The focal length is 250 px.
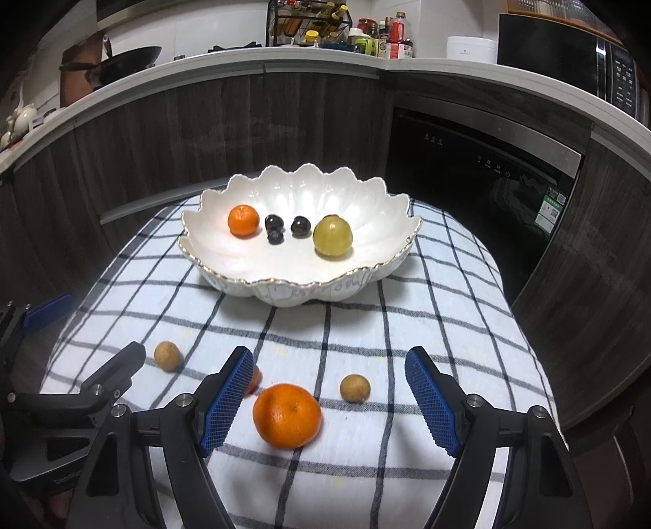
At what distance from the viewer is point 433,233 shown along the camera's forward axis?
0.37 m

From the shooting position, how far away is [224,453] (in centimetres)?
14.0

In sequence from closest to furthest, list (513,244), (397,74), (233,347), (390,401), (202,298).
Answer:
(390,401) < (233,347) < (202,298) < (513,244) < (397,74)

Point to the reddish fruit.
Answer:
(254, 379)

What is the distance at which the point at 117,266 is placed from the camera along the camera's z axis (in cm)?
27.4

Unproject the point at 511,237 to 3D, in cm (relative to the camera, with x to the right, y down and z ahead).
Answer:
(39.2, -9.2, 43.2)

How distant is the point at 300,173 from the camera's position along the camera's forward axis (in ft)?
1.28

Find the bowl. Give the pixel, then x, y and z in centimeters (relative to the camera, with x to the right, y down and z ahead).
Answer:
(301, 285), at (-2.1, 0.4, 19.1)

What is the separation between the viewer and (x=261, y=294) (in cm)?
20.1

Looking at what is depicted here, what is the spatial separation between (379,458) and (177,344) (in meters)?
0.21

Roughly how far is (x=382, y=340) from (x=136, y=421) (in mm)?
207

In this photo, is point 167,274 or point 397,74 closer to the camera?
point 167,274

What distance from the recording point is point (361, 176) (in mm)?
840

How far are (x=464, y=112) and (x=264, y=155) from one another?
56.6cm

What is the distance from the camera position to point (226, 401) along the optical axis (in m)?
0.08

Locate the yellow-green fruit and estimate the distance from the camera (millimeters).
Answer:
[332,236], 285 millimeters

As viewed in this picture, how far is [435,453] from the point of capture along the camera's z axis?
144mm

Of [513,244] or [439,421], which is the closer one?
[439,421]

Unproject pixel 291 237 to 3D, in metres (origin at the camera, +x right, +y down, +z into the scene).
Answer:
(-0.051, -0.059, 0.337)

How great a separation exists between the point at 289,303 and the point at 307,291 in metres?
0.03
